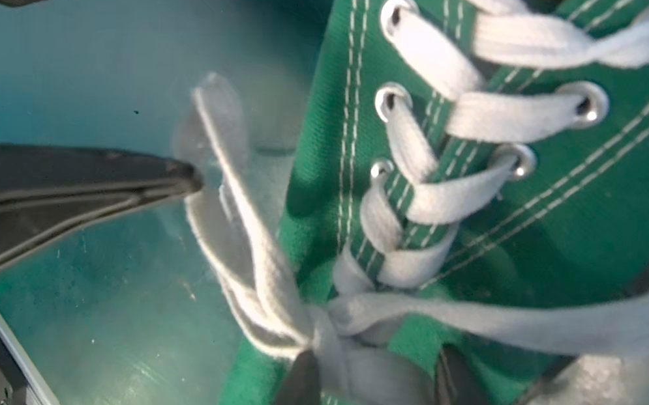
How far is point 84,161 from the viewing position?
0.337 feet

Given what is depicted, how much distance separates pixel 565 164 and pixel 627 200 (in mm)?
12

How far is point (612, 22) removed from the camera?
2.30 inches

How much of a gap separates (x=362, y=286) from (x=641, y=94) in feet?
0.210

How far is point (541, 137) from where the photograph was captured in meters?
0.072

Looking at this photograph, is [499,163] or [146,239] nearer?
[499,163]

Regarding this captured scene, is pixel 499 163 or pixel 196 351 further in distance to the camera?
pixel 196 351

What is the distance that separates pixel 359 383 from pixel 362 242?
28mm

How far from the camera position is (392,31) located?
0.080 metres

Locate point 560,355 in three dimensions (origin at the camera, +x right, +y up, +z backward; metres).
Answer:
(0.049, -0.028, -0.093)

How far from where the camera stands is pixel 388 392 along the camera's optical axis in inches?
4.08

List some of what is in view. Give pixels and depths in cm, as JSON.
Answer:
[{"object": "knot", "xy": [323, 336], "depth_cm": 10.0}]

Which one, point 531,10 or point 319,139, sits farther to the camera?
point 319,139

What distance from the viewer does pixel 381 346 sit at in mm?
106

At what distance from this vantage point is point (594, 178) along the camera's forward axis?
2.96 inches

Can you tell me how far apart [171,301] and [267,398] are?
4.51 inches

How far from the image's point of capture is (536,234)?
86 millimetres

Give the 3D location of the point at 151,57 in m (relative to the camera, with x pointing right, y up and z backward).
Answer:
(-0.074, 0.060, -0.194)
